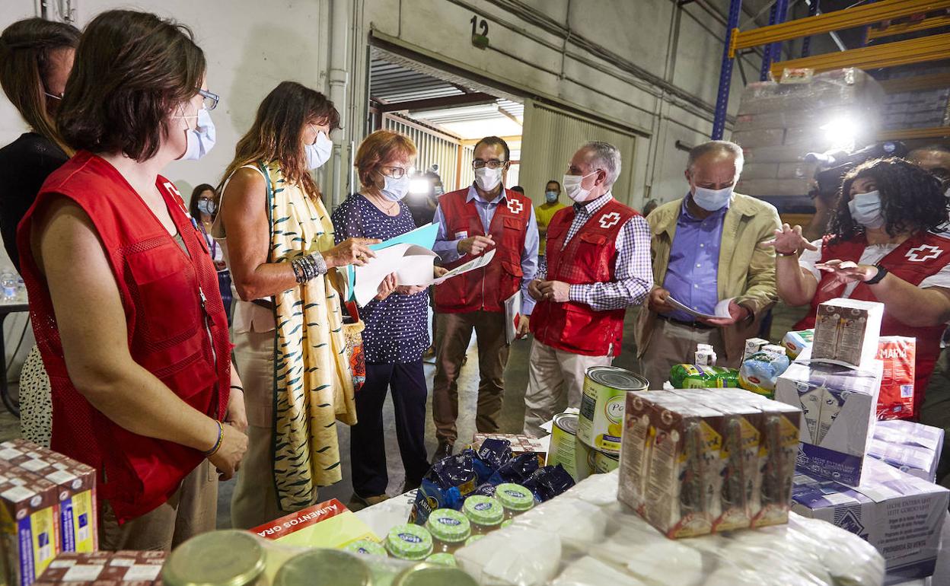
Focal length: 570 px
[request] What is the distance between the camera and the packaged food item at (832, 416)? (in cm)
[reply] 116.4 cm.
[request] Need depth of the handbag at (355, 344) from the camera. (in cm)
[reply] 190.3 cm.
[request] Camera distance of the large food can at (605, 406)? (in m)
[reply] 1.144 m.
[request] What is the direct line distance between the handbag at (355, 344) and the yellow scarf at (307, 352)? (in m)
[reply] 0.238 m.
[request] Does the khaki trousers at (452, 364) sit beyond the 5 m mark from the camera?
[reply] No.
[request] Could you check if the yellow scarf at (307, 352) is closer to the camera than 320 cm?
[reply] Yes.
